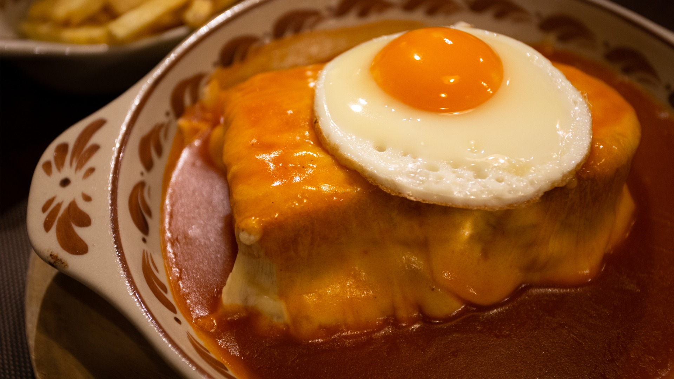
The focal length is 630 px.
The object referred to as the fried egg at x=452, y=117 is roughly 84 millimetres long.
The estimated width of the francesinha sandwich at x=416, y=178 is 89 millimetres.
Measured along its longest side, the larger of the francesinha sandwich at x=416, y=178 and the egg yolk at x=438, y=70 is the francesinha sandwich.
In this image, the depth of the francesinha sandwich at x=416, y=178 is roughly 182 millimetres.
